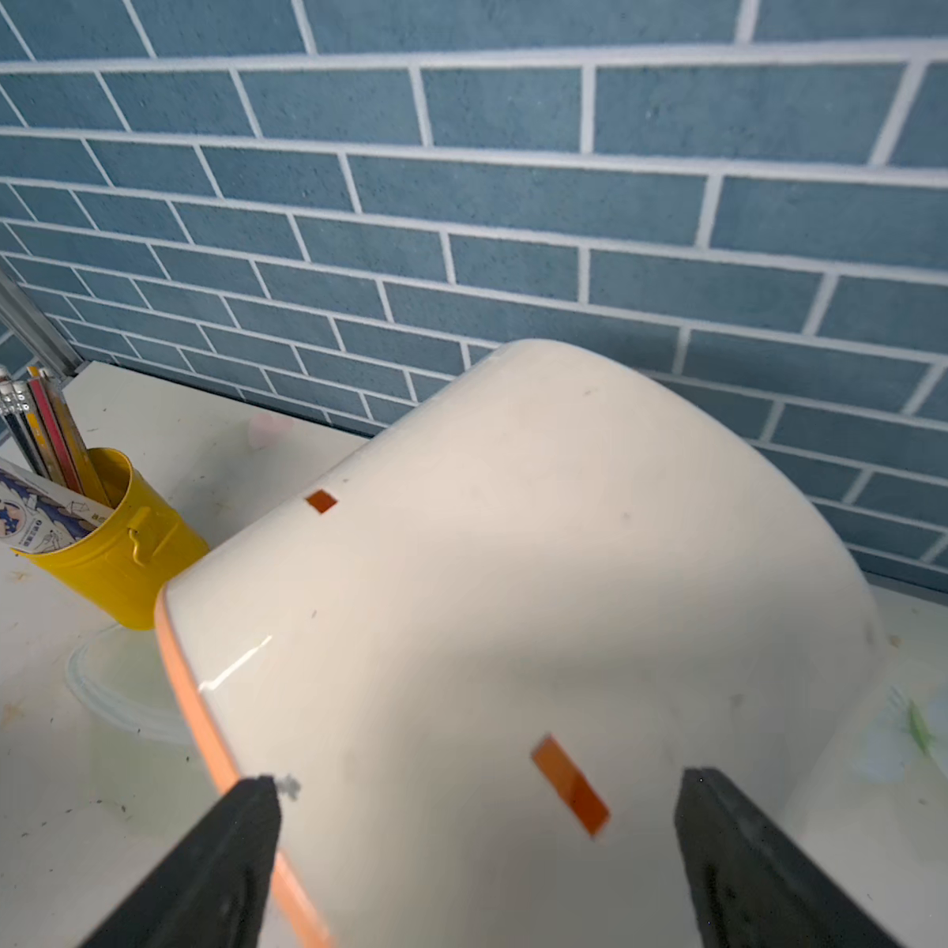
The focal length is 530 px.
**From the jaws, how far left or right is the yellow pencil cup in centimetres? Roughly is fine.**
Around 24 cm left.

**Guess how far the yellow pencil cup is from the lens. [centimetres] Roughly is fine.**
Roughly 40 cm.

